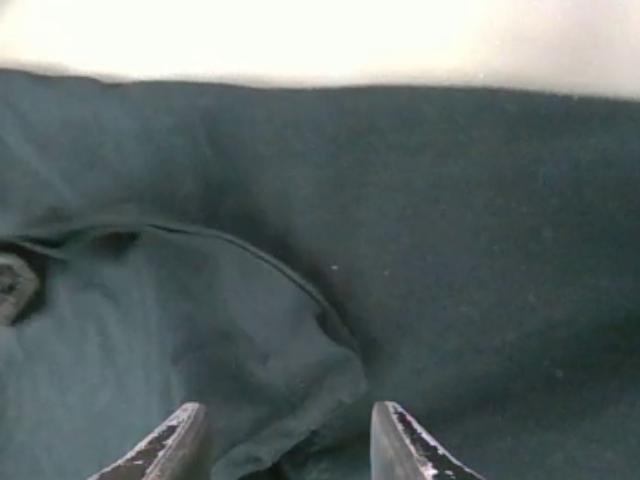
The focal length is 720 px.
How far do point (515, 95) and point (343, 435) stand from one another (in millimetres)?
103

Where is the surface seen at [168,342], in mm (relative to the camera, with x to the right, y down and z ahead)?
(-53, 36, 248)

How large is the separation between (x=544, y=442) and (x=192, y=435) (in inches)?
3.62

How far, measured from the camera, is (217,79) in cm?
24.3

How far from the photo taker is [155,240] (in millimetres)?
250

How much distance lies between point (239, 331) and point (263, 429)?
3.4 centimetres

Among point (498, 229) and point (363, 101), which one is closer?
point (498, 229)

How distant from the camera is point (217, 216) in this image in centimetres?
23.4

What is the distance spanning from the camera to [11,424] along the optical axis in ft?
1.019

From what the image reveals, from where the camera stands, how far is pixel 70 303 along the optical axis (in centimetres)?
28.2

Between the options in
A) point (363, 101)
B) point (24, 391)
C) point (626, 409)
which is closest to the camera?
point (626, 409)

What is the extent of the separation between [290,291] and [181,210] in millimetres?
56

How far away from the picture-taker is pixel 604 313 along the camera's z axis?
0.160 m

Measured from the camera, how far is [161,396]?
0.249 m

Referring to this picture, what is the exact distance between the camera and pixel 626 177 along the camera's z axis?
0.517ft

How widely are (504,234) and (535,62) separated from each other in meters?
0.042

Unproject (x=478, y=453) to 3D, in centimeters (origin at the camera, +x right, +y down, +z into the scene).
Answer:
(4.0, 5.4, 17.7)

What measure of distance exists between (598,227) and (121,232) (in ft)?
0.536

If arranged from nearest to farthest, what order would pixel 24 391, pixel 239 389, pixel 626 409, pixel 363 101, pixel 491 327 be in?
pixel 626 409 < pixel 491 327 < pixel 363 101 < pixel 239 389 < pixel 24 391

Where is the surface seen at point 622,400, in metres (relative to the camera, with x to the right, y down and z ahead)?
(0.067, 0.036, 0.157)

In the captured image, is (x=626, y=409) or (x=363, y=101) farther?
(x=363, y=101)

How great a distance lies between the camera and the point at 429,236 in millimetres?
188

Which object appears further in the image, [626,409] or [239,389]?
[239,389]
